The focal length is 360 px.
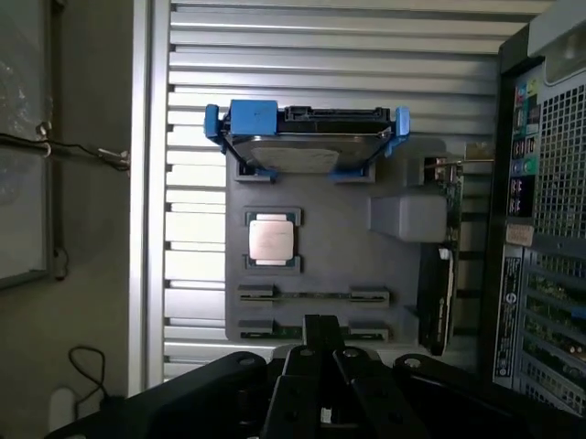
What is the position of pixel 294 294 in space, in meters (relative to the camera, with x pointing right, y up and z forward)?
(0.002, -0.069, 0.356)

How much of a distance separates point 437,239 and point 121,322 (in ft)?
4.233

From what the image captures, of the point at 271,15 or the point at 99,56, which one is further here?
the point at 99,56

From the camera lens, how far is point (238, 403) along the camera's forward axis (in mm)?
96

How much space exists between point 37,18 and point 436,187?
139.3 cm

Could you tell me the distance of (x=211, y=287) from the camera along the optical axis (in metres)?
0.373

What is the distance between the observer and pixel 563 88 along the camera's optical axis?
0.275 m

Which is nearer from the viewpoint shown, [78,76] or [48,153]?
[48,153]

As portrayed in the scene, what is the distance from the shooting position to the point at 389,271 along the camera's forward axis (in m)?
0.358

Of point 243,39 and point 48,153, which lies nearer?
point 243,39

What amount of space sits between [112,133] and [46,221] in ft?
1.174

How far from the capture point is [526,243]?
30.9 centimetres

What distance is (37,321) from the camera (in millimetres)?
1266

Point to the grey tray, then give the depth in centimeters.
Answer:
[339, 239], 35.8 centimeters

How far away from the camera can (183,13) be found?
364 mm

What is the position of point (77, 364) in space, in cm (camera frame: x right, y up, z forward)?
(-76.4, -50.1, 126.8)

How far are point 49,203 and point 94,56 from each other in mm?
518

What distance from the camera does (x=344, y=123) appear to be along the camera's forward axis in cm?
20.7
